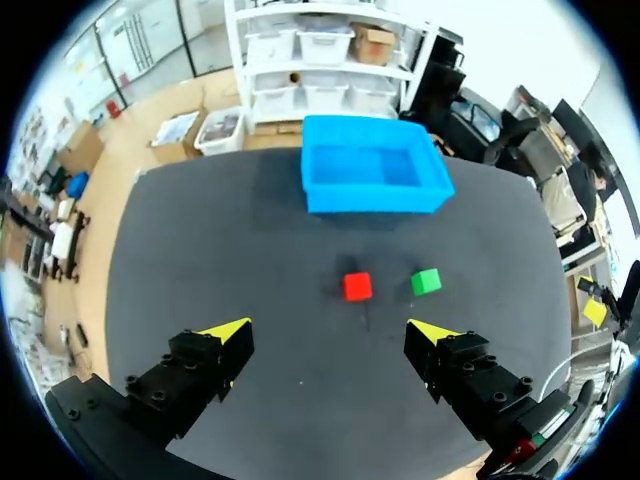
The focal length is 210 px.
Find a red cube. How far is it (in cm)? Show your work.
Pixel: (358, 288)
Endpoints: (357, 272), (357, 302)
Span in the image = 302 − 272 = 30 px
Actual span ≈ 3.8 cm
Distance from the camera = focal length × actual span / span in the image = 210 × 3.8 / 30 = 26.6 cm
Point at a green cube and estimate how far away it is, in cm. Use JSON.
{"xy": [427, 281], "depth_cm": 26.7}
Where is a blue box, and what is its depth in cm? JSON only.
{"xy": [375, 198], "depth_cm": 29.2}
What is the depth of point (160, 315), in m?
0.233
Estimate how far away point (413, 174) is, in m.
0.370
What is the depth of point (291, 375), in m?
0.235
